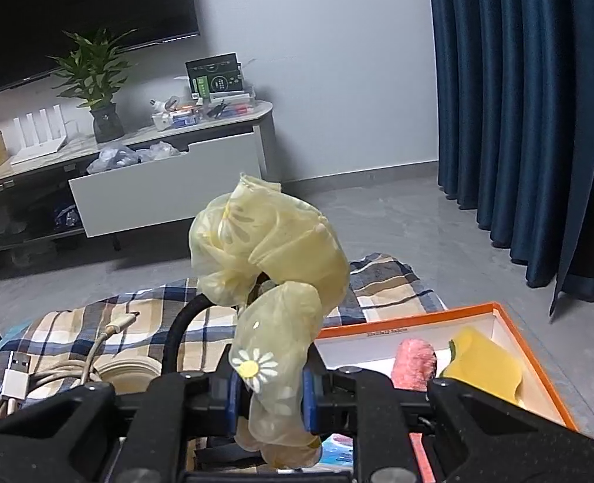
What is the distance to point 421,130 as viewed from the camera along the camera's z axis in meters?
1.77

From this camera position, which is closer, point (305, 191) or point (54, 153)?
point (54, 153)

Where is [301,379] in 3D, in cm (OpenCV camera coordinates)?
(0.1, 3.6, 11.1)

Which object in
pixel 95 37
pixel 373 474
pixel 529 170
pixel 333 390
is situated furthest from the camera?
pixel 95 37

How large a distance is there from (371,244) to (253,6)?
3.174ft

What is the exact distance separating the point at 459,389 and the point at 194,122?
1.36 meters

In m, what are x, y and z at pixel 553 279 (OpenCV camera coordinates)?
(0.748, 0.106, 1.112)

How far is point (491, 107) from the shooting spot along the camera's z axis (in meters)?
1.21

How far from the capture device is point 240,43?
1519 mm

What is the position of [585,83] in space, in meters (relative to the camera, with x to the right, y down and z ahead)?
(0.630, -0.341, 0.752)

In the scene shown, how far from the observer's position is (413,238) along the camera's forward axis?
1441mm

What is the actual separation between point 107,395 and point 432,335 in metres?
0.38

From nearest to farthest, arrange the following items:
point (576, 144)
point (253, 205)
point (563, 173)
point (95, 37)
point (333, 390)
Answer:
point (333, 390), point (253, 205), point (576, 144), point (563, 173), point (95, 37)

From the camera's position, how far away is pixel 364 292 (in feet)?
1.71

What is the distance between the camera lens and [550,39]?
32.29 inches

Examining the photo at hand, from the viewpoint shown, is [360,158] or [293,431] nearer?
[293,431]

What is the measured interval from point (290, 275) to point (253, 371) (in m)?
0.03

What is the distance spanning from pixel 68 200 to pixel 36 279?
351 millimetres

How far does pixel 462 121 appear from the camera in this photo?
1.41m

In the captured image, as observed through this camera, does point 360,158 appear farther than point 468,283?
Yes

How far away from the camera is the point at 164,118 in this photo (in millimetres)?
1327

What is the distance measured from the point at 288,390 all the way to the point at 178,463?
0.05m

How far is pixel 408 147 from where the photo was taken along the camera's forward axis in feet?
5.93
